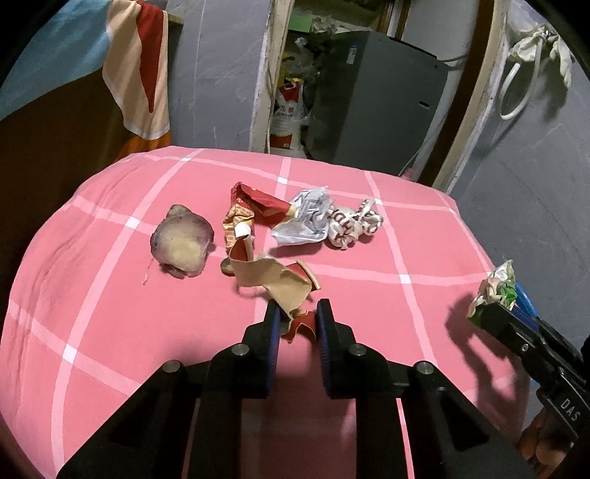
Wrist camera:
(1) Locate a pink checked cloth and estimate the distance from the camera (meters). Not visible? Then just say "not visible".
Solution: (111, 313), 0.093 m
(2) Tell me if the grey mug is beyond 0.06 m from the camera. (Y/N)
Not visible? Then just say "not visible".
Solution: not visible
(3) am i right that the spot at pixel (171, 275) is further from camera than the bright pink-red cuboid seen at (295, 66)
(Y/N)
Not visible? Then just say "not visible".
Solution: not visible
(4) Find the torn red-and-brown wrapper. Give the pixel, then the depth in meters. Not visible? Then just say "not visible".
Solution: (284, 284), 0.111 m
